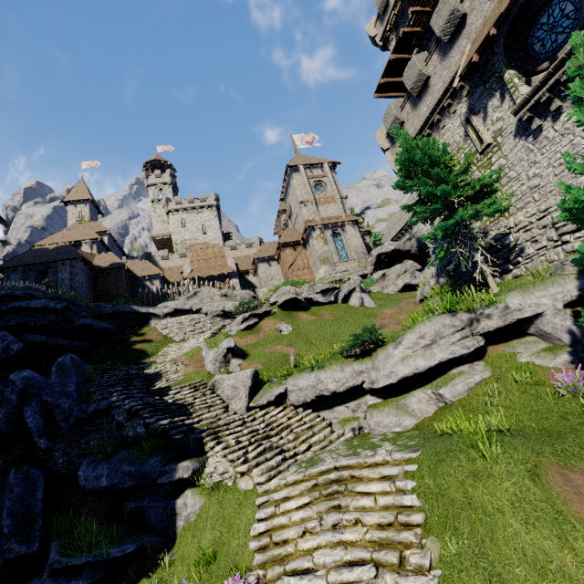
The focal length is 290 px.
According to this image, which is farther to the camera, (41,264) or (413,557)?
(41,264)

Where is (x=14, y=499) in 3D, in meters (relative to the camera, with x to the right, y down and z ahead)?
(-9.40, 7.03, 9.88)

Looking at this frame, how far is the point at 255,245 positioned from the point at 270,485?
165 feet

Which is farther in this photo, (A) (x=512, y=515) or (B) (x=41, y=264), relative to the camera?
(B) (x=41, y=264)

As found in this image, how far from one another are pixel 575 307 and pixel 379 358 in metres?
5.74

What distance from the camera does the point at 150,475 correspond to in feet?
28.9

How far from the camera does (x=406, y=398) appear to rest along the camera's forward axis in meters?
9.47

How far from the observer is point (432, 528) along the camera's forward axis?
5051 mm

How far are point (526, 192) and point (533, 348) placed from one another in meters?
9.18

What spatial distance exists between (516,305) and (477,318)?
1091 mm

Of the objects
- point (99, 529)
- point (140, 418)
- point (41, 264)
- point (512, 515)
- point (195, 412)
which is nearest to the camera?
point (512, 515)

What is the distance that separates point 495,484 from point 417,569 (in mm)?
1874

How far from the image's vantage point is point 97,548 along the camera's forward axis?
7812 mm

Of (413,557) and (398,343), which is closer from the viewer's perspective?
(413,557)

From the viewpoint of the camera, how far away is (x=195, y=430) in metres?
10.4

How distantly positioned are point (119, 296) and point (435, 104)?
105 ft

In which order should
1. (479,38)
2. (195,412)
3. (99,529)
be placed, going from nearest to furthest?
1. (99,529)
2. (195,412)
3. (479,38)

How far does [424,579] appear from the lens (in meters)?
4.49

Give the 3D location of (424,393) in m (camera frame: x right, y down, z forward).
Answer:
(4.17, 3.20, 9.17)

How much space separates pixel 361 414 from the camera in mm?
10484

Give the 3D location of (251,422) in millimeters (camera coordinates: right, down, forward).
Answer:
(-1580, 5058, 11359)

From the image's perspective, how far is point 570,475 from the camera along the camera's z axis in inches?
183

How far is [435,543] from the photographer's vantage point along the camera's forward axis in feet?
16.0
